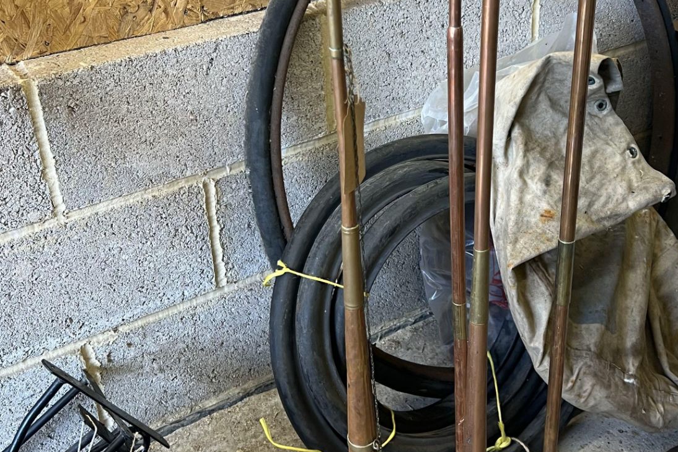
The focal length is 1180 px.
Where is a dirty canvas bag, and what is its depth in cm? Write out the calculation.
Pixel: (610, 250)
Opposite edges: (532, 65), (656, 429)
Size in the image = sqrt((656 - 532)^2 + (429 - 65)^2) = 385 px
True size ≈ 64.6 cm
Depth = focal length * true size / size in the image = 1180 * 64.6 / 385 = 198.0 cm
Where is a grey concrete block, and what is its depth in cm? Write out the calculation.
Pixel: (147, 109)
Opposite edges: (52, 149), (250, 64)
Size in the image = sqrt((250 - 52)^2 + (149 - 64)^2) = 215 px
True size ≈ 35.5 cm
Depth = focal length * true size / size in the image = 1180 * 35.5 / 215 = 194.8 cm
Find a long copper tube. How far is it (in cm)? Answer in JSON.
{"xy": [364, 430], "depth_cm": 159.6}
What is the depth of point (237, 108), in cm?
203.9
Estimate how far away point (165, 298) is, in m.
2.089
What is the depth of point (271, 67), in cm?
197.6
